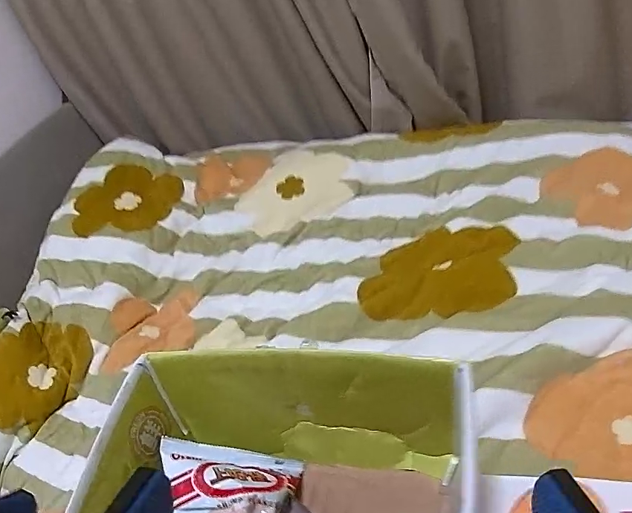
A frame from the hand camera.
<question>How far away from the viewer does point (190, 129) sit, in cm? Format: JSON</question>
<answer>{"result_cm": 144.7}</answer>
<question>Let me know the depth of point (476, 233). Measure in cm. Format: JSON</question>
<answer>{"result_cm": 76.9}</answer>
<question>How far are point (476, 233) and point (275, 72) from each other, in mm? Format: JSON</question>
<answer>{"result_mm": 806}</answer>
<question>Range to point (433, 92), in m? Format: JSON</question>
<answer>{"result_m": 1.117}</answer>
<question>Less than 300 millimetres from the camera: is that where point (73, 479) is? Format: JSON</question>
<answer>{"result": false}</answer>
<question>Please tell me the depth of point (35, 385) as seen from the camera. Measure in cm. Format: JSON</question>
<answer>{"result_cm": 77.7}</answer>
